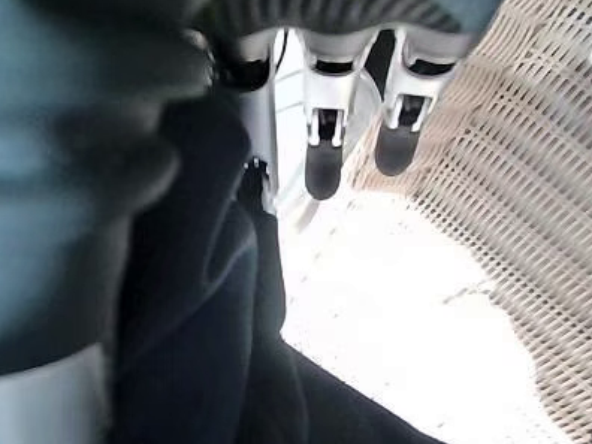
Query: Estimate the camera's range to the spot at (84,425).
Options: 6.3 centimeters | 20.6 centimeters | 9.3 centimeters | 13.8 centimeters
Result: 6.3 centimeters
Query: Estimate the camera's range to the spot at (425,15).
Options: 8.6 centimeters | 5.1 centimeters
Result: 8.6 centimeters
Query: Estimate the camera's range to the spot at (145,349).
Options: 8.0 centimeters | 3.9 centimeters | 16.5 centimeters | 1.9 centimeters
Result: 8.0 centimeters
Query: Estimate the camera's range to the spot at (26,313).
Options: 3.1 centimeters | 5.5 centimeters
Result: 5.5 centimeters
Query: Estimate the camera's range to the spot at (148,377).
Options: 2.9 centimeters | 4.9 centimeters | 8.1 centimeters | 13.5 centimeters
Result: 8.1 centimeters
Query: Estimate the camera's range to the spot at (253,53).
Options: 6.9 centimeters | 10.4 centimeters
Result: 10.4 centimeters
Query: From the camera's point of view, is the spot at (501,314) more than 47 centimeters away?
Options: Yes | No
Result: No
